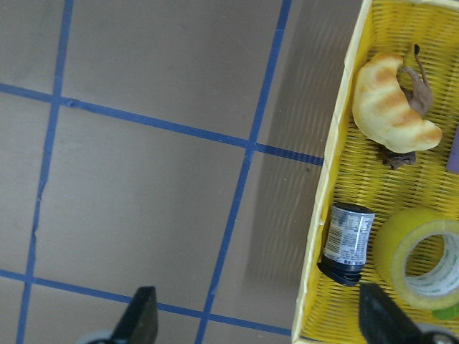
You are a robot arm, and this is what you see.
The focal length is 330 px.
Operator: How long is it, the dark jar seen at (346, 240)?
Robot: I'd put the dark jar seen at (346, 240) at 9.0 cm.
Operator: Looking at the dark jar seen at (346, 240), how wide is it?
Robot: I'd put it at 4.5 cm.
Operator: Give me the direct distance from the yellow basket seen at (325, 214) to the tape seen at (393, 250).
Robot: Somewhere around 9.0 cm.
